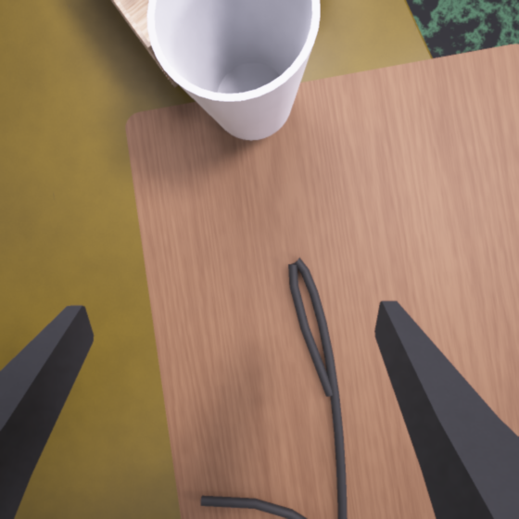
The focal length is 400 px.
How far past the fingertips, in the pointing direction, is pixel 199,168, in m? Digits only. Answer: 0.139
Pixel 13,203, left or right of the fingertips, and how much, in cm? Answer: 15.7 left
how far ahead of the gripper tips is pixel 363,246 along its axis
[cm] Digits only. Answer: 10.4
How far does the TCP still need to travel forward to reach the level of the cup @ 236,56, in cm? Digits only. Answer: 16.0
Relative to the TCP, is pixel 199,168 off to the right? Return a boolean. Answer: False
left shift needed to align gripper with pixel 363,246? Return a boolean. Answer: False
